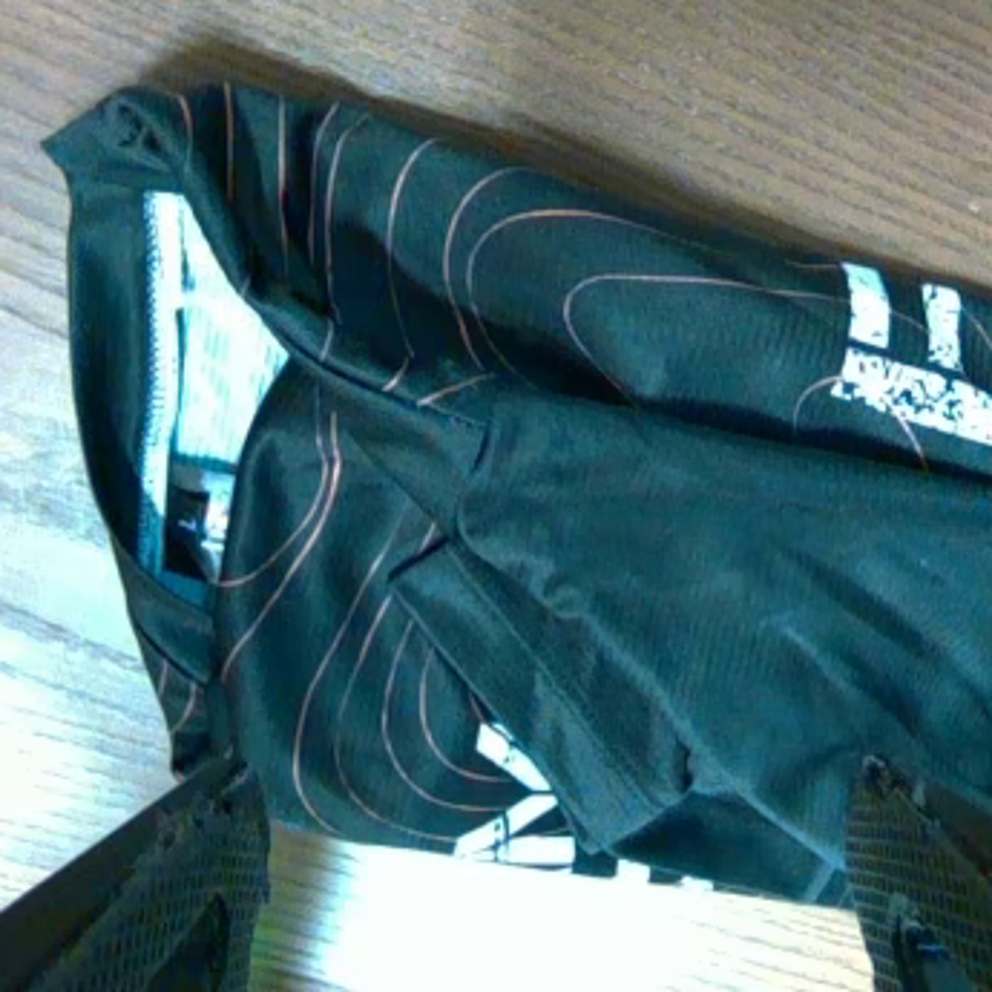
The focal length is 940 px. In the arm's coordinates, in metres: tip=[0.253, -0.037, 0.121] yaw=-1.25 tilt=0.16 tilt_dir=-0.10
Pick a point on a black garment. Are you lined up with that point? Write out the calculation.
Black garment: pixel (783, 536)
Spot straight below the gripper: (521, 481)
Error right in the picture ≈ 0.059 m
Error up in the picture ≈ -0.015 m
Picture right, in the arm's axes = (cos(yaw), sin(yaw)) = (cos(-1.25), sin(-1.25)) = (0.315, -0.949)
Picture up, in the arm's axes = (-sin(yaw), cos(yaw)) = (0.949, 0.315)
Move = error right × picture right + error up × picture up = 0.059 × (0.315, -0.949) + (-0.015) × (0.949, 0.315) = (0.004, -0.061) m
Target = tip + move = (0.253, -0.037) + (0.004, -0.061) = (0.257, -0.098) m
Length of the move = √(0.004² + (-0.061)²) = 0.061 m
Lined up (within 0.02 m)? 0.061 ≥ 0.02, so no
